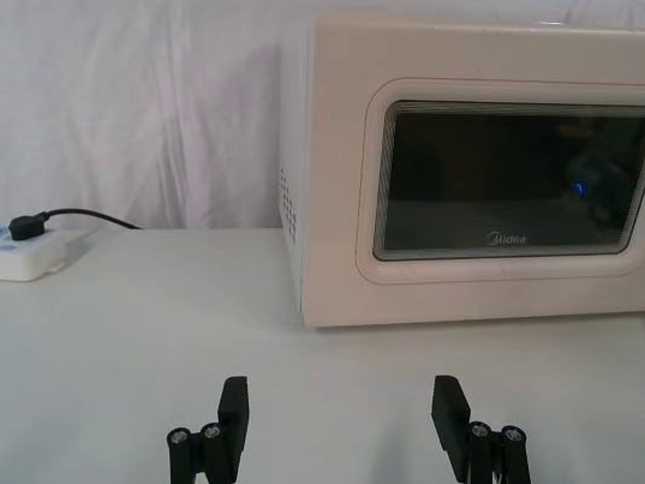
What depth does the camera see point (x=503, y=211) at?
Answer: 38.1 cm
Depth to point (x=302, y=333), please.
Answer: 40.6 cm
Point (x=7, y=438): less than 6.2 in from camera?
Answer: No
